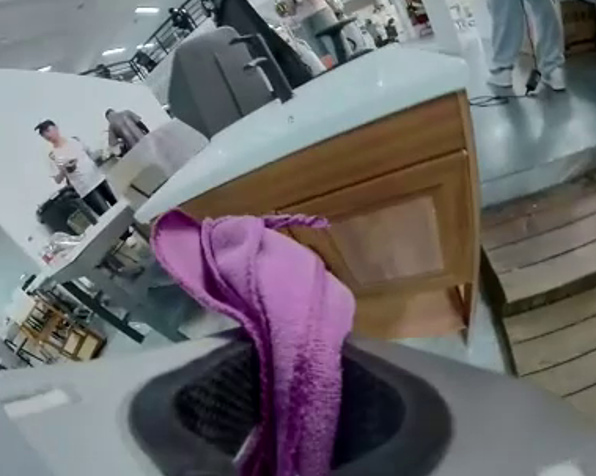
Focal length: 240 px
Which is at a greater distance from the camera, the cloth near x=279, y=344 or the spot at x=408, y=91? The spot at x=408, y=91.
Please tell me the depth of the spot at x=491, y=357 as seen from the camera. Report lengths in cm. 61.2cm.
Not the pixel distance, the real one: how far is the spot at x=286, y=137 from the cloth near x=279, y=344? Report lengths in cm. 27.1cm.
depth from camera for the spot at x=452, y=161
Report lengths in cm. 27.3cm.
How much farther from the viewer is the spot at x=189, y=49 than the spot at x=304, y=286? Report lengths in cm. 56.1cm.
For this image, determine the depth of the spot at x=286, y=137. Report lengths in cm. 29.6cm.
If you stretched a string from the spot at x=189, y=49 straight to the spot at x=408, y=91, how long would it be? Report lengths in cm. 85.7cm.
